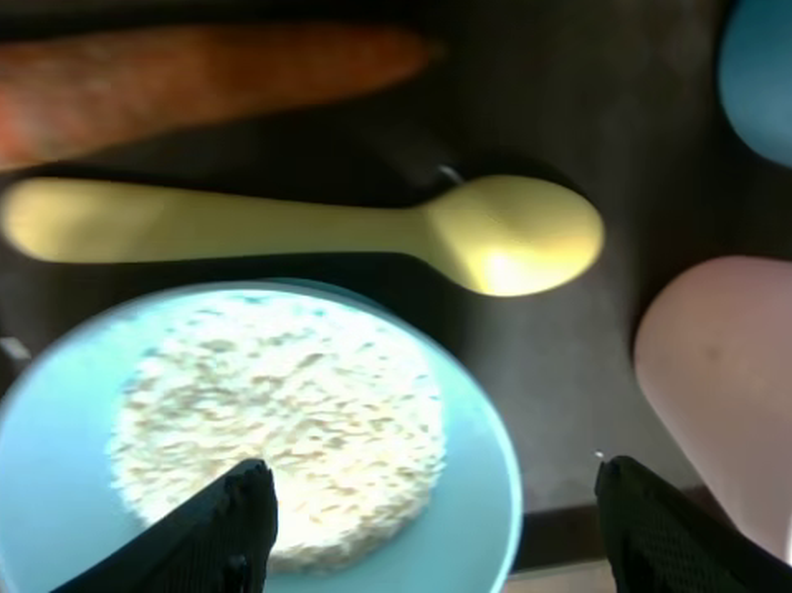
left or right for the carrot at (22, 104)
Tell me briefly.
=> The answer is left.
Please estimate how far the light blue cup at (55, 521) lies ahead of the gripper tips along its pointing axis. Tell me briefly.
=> Roughly 0.02 meters.
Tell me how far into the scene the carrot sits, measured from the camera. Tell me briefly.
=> Maybe 0.12 meters.
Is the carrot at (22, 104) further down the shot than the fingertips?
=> No.
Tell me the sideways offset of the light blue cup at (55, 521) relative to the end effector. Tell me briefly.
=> That's 0.09 meters left.
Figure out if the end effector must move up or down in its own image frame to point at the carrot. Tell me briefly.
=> Head up to aim at the carrot.
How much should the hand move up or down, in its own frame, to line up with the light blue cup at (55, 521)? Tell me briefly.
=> 0.03 meters down relative to the gripper axis.
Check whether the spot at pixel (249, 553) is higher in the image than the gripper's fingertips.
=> No.
